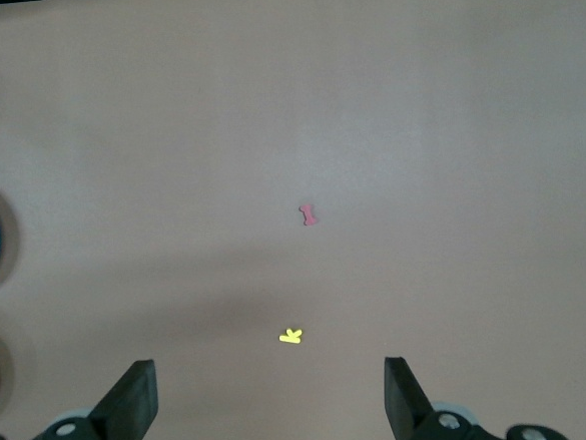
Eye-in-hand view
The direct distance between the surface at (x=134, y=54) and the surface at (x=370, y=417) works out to 69 centimetres.
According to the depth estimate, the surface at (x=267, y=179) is 61 centimetres from the camera.
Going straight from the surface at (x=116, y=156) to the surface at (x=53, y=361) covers 34 centimetres.
